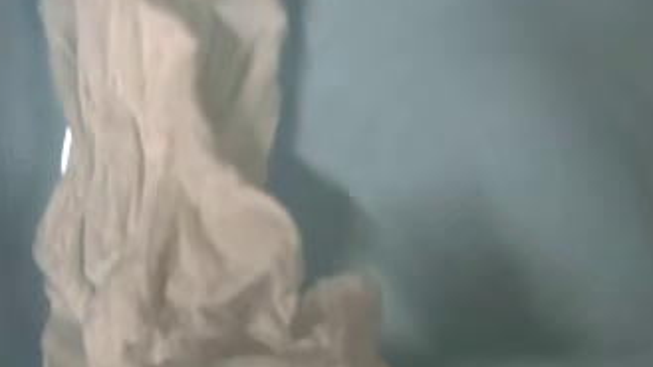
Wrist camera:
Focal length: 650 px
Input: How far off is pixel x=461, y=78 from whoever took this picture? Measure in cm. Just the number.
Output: 11
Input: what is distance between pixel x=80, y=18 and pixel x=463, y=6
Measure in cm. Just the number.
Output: 6
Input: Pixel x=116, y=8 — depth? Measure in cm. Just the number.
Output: 10
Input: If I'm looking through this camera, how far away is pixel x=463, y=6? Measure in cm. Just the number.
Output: 10
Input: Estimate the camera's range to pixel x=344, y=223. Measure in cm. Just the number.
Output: 11
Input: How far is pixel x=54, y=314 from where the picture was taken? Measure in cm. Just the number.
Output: 11
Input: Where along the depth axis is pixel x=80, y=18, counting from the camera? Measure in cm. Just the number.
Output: 10
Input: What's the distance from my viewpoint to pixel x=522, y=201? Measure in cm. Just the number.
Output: 11
